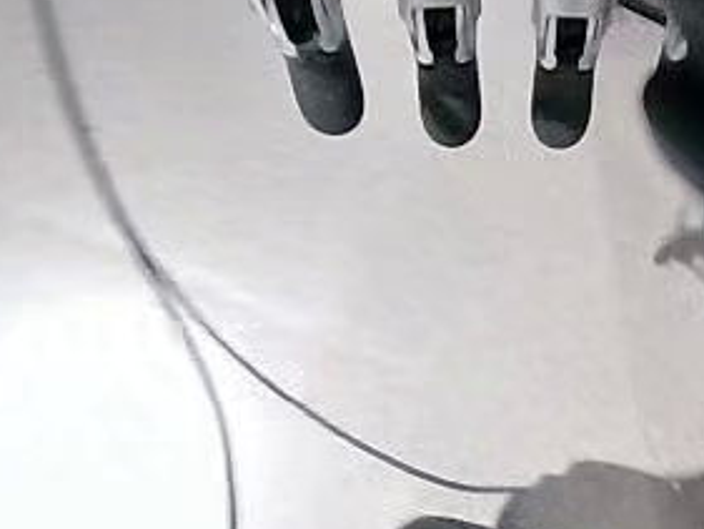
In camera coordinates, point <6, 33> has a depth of 72.8cm.
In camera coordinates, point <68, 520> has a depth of 62.9cm.
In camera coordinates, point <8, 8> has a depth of 73.2cm.
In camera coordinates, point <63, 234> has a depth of 68.4cm.
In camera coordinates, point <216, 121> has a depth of 68.9cm.
